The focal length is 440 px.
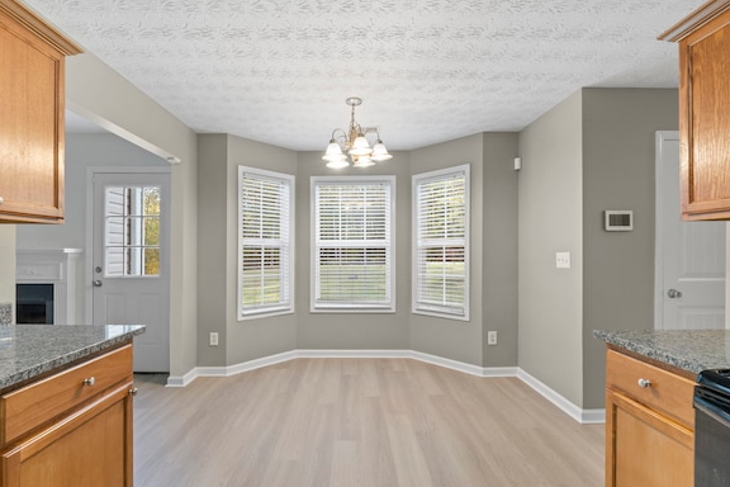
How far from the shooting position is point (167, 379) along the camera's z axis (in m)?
4.19

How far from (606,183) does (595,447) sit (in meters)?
1.89

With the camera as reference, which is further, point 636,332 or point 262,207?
point 262,207

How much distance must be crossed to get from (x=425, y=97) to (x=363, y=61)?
0.85 m

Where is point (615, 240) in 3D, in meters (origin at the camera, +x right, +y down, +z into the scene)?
(1.91, -0.02, 3.44)

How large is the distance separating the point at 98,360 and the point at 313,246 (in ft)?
12.0

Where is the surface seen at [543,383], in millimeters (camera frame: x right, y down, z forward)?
(1604, 1266, 4015)

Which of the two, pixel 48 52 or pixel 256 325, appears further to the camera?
pixel 256 325

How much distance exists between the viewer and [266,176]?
16.3 ft

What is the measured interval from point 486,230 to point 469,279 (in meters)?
0.55

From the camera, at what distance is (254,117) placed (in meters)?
4.03

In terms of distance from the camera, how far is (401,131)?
452cm

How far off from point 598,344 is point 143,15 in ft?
12.2

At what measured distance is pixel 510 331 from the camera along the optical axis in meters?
4.61

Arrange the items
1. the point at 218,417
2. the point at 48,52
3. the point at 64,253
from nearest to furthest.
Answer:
the point at 48,52
the point at 218,417
the point at 64,253

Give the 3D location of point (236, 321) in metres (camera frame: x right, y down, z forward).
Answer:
(-1.37, 0.83, 4.61)

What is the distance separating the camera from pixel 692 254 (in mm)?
3427

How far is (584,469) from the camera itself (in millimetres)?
2571

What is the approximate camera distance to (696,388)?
1.31 m

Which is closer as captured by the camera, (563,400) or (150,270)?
(563,400)

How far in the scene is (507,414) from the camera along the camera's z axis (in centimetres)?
346

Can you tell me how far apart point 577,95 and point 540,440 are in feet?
8.42

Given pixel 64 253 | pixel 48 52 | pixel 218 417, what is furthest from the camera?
pixel 64 253
